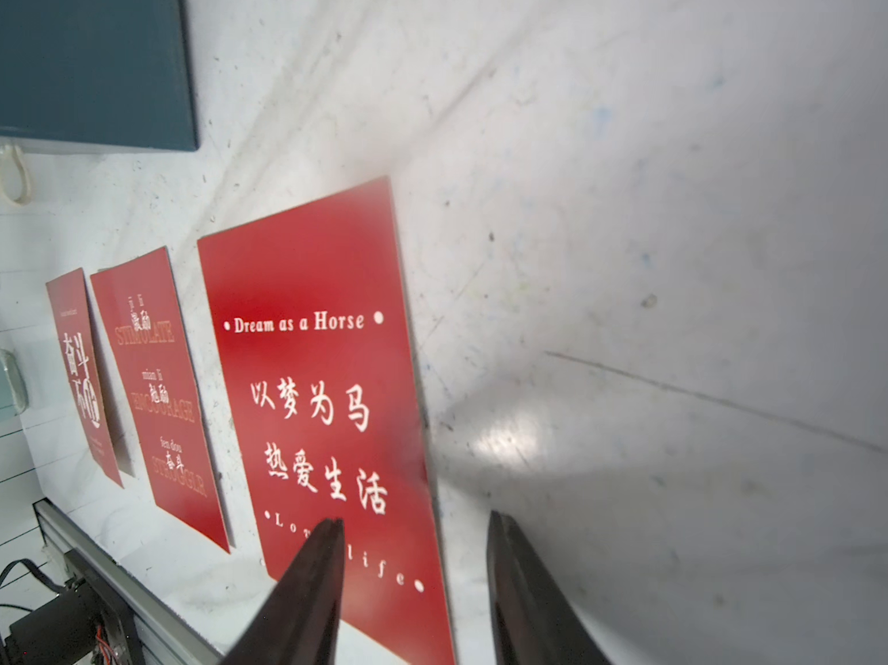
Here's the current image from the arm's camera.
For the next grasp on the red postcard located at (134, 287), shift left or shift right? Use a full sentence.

From the hand's current position, the red postcard located at (134, 287) is to the left.

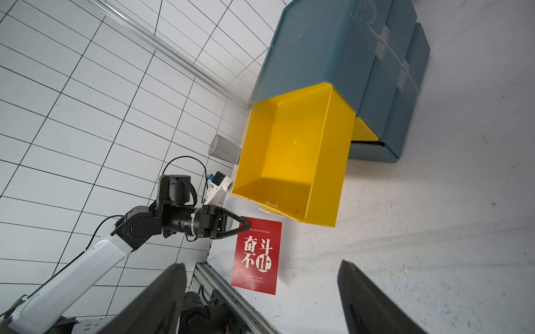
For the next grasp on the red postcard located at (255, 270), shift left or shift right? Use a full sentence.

From the hand's current position, the red postcard located at (255, 270) is to the left.

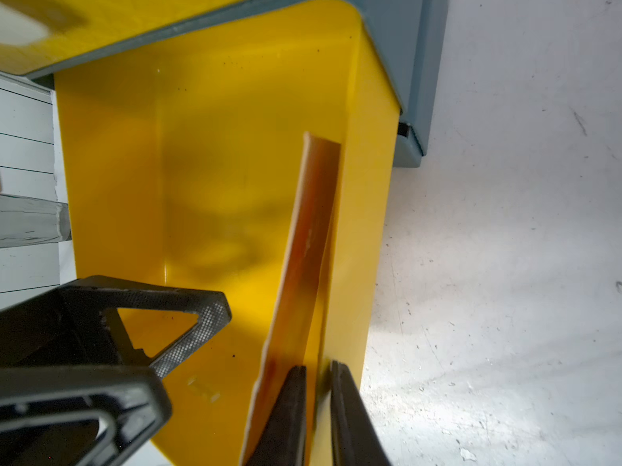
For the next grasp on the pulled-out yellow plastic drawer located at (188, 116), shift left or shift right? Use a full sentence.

From the hand's current position, the pulled-out yellow plastic drawer located at (188, 116) is to the left.

